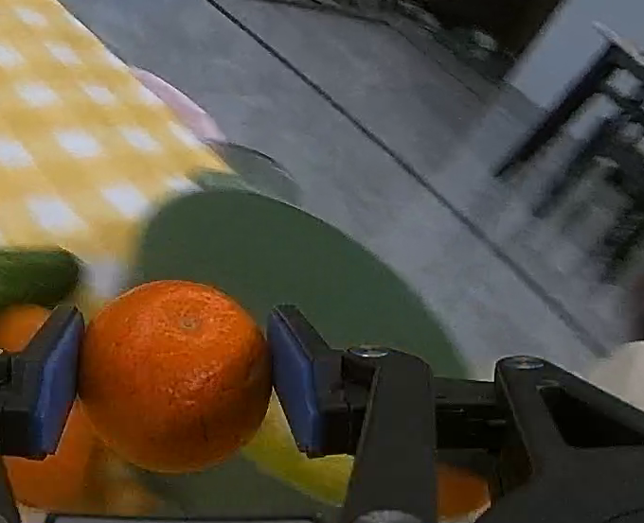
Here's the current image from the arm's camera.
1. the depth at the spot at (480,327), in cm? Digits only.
165.4
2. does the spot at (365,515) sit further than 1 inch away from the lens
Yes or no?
Yes
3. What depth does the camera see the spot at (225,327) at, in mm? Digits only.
137
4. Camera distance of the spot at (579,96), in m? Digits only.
2.537
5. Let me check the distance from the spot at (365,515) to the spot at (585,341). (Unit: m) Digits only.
2.120
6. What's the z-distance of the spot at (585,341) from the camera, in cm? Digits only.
202.2
